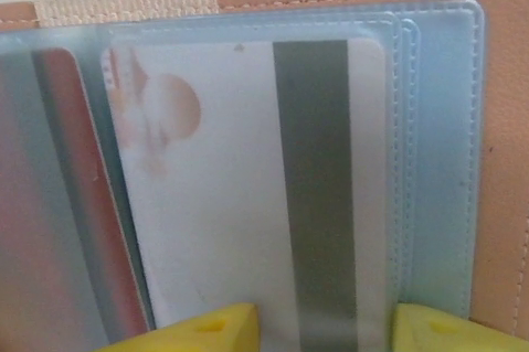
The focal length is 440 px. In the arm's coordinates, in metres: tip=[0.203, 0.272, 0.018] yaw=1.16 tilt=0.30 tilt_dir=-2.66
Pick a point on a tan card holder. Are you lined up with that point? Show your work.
Tan card holder: at (521, 126)
Spot straight below the gripper: (328, 320)
Gap right in the image: about 0.034 m
Gap up in the image: about 0.044 m
Image right, in the arm's axes = (cos(yaw), sin(yaw)) = (cos(1.16), sin(1.16)) = (0.399, 0.917)
Image up, in the arm's axes = (-sin(yaw), cos(yaw)) = (-0.917, 0.399)
Move = gap right * image right + gap up * image up = 0.034 * (0.399, 0.917) + 0.044 * (-0.917, 0.399) = (-0.027, 0.049) m
Goal = tip + move = (0.203, 0.272) + (-0.027, 0.049) = (0.176, 0.321) m
Length of the move = sqrt((-0.027)^2 + 0.049^2) = 0.056 m
Lined up (within 0.02 m)? 0.056 >= 0.02, so no
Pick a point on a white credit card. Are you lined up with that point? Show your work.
White credit card: at (223, 236)
Spot straight below the gripper: (328, 320)
Gap right in the image: about -0.023 m
Gap up in the image: about 0.018 m
Image right, in the arm's axes = (cos(yaw), sin(yaw)) = (cos(1.16), sin(1.16)) = (0.399, 0.917)
Image up, in the arm's axes = (-sin(yaw), cos(yaw)) = (-0.917, 0.399)
Move = gap right * image right + gap up * image up = -0.023 * (0.399, 0.917) + 0.018 * (-0.917, 0.399) = (-0.026, -0.014) m
Goal = tip + move = (0.203, 0.272) + (-0.026, -0.014) = (0.177, 0.258) m
Length of the move = sqrt((-0.026)^2 + (-0.014)^2) = 0.030 m
Lined up (within 0.02 m)? 0.030 >= 0.02, so no
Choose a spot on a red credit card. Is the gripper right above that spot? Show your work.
Red credit card: at (74, 192)
Spot straight below the gripper: (328, 320)
Gap right in the image: about -0.062 m
Gap up in the image: about 0.024 m
Image right, in the arm's axes = (cos(yaw), sin(yaw)) = (cos(1.16), sin(1.16)) = (0.399, 0.917)
Image up, in the arm's axes = (-sin(yaw), cos(yaw)) = (-0.917, 0.399)
Move = gap right * image right + gap up * image up = -0.062 * (0.399, 0.917) + 0.024 * (-0.917, 0.399) = (-0.047, -0.047) m
Goal = tip + move = (0.203, 0.272) + (-0.047, -0.047) = (0.156, 0.225) m
Length of the move = sqrt((-0.047)^2 + (-0.047)^2) = 0.066 m
Lined up (within 0.02 m)? 0.066 >= 0.02, so no
